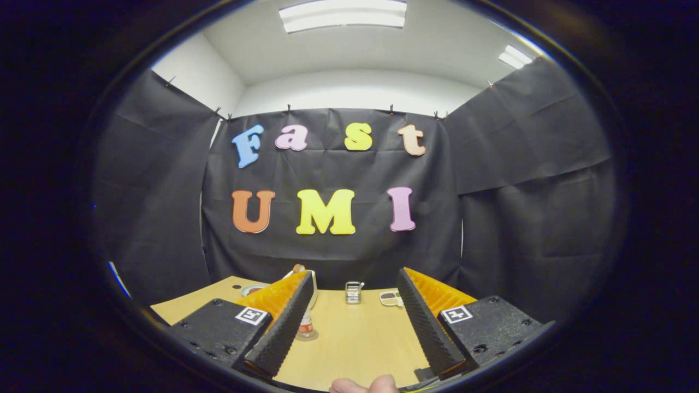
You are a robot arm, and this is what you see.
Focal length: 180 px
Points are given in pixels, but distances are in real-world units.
<question>The spot at pixel 360,119 is how far from the spot at pixel 232,235? Roughly is fine.</question>
<answer>about 1329 mm</answer>
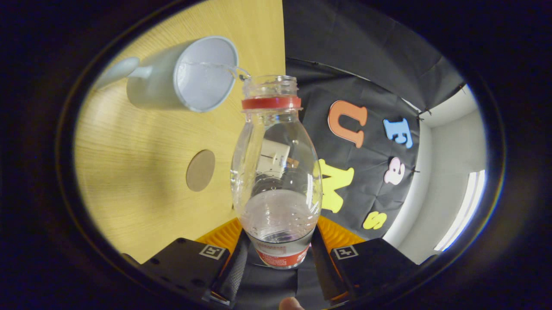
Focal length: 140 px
<question>The spot at pixel 159,174 is how far from the spot at pixel 277,170? Roughly is fine.</question>
<answer>about 243 mm</answer>
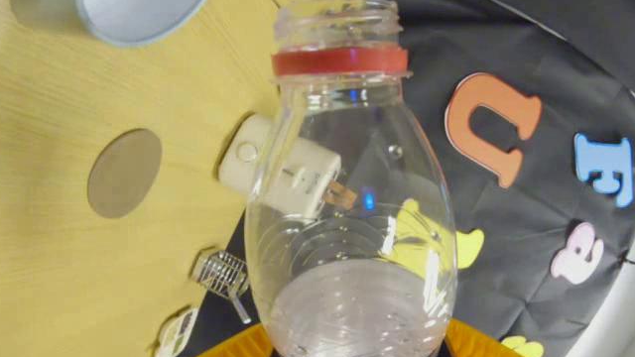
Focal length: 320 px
<question>The spot at pixel 505,315 is how far from the spot at pixel 201,33? Roughly is fine.</question>
<answer>about 1147 mm</answer>
